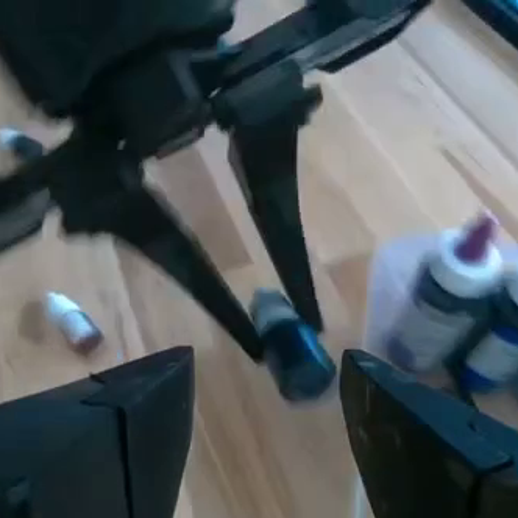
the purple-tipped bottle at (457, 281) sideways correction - 9 cm to the right
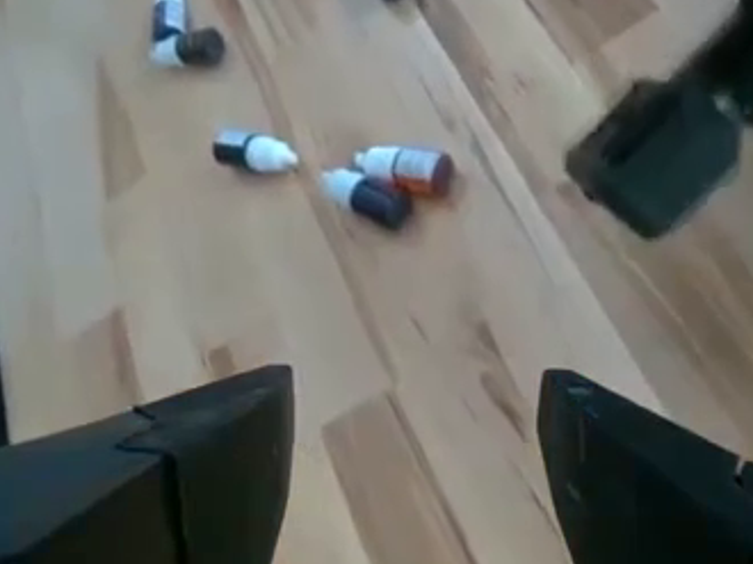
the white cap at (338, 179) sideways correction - 2 cm to the left
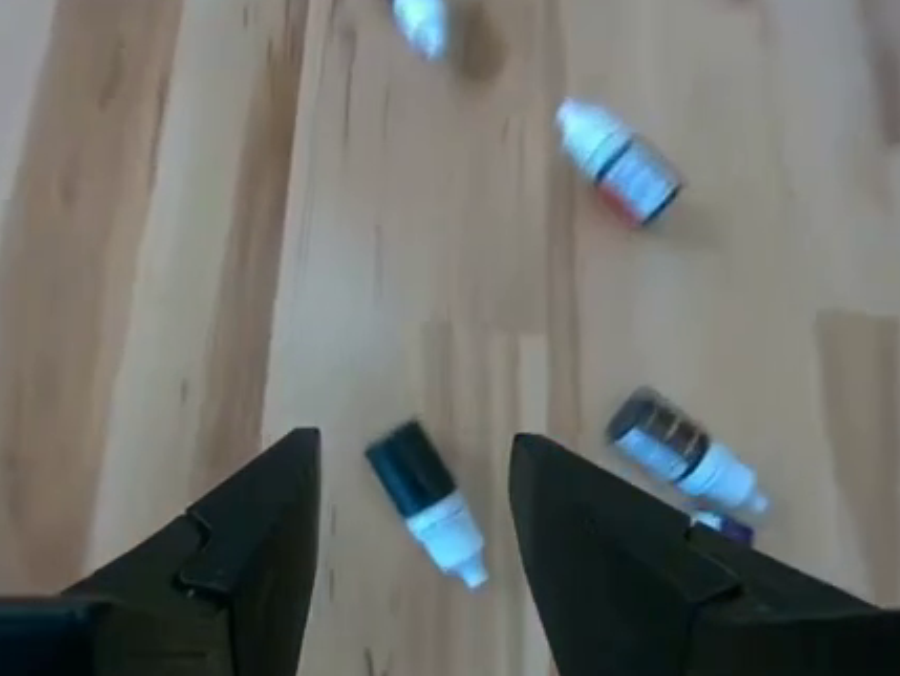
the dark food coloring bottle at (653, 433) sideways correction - 7 cm to the right
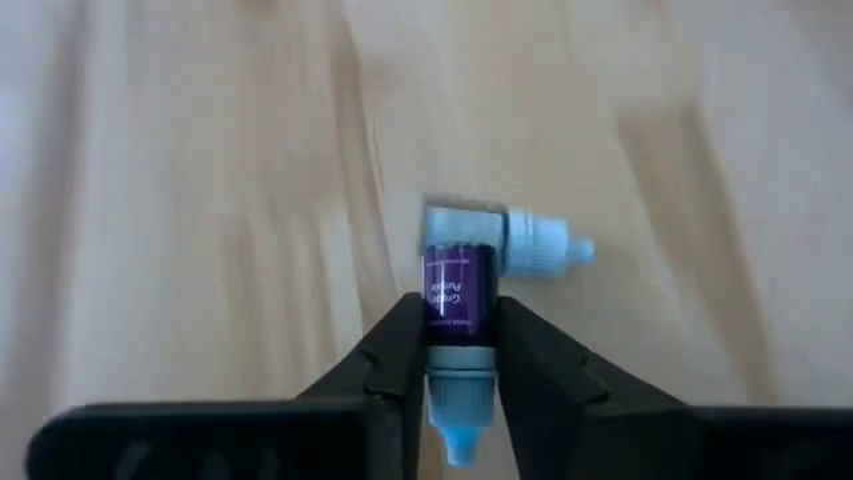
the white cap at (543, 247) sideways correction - 2 cm to the right
